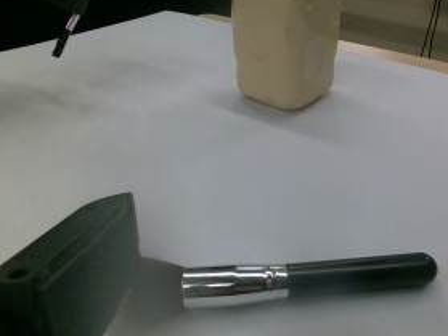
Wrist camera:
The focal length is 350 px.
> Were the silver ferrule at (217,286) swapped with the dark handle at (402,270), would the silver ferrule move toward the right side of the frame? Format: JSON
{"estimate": "yes"}
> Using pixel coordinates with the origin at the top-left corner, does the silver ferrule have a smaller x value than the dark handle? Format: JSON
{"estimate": "yes"}
